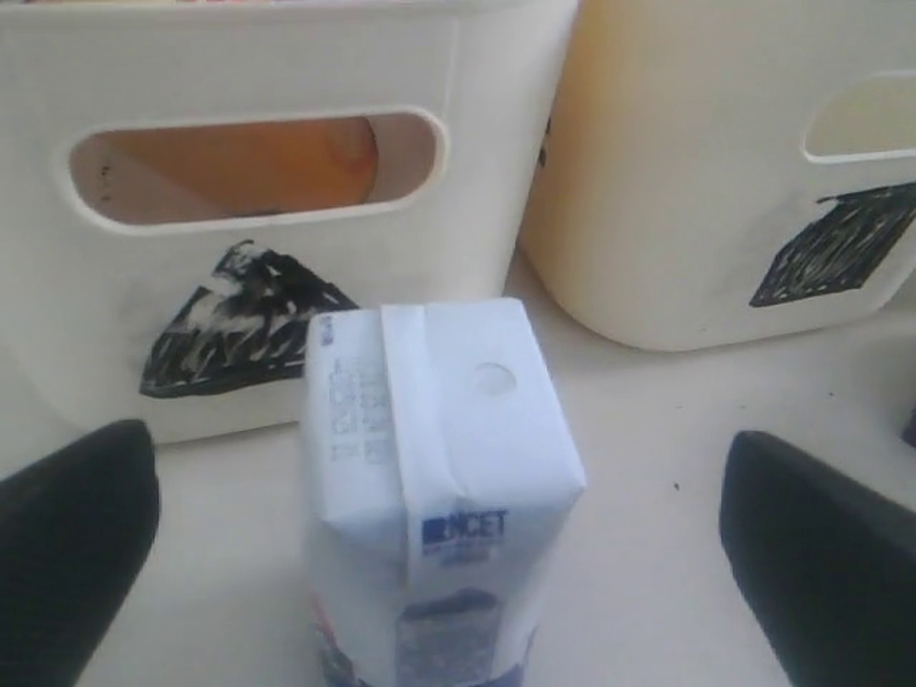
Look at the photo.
Question: You're looking through the wrist camera. How would you move to aim straight at the white carton @ [447, 478] in cm? Tell me briefly.
Answer: It needs 0.3 cm to the left and 1.0 cm up.

Question: How far is the white carton @ [447, 478] from where the picture was taken in cm? Tell me briefly.
Answer: I'd say 10.8 cm.

